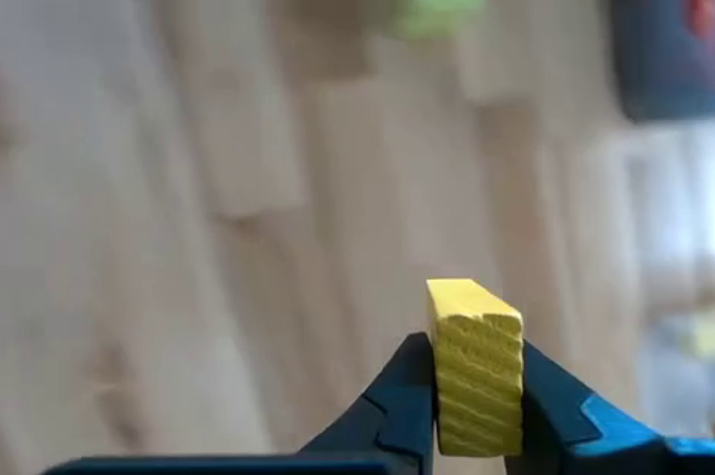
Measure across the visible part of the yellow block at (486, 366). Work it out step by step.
Actual span ≈ 1.4 cm
Opposite edges: (435, 369), (523, 364)
Span in pixels = √((523 - 435)² + (369 - 364)²) = 88 px
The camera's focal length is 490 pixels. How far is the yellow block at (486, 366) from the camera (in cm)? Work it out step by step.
Distance from the camera = focal length · actual span / span in pixels = 490 · 1.4 / 88 = 7.8 cm
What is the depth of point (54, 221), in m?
0.189
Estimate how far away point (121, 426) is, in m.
0.204
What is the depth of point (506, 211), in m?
0.262
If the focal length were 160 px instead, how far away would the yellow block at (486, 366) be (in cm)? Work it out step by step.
Distance from the camera = focal length · actual span / span in pixels = 160 · 1.4 / 88 = 2.5 cm
